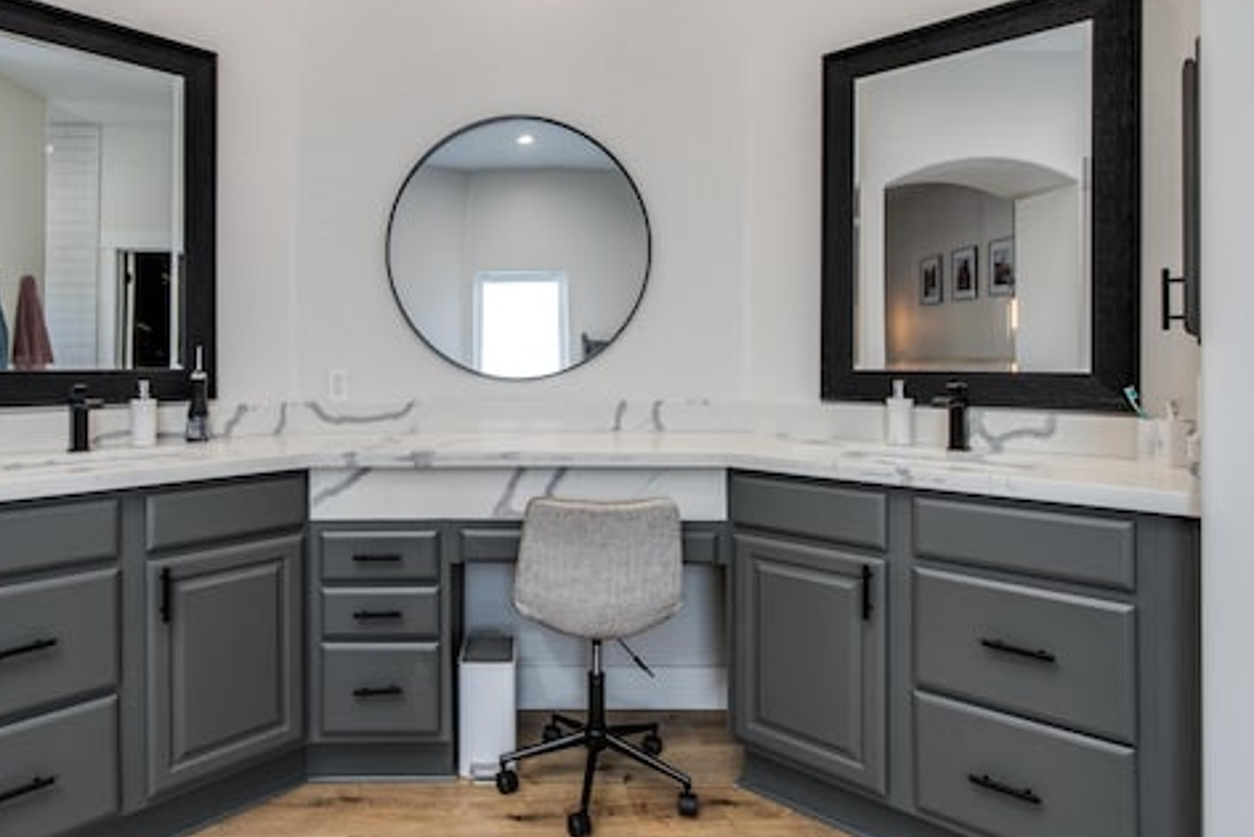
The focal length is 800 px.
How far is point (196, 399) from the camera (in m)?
2.535
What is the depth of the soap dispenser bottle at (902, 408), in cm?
240.8
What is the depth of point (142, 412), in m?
2.422
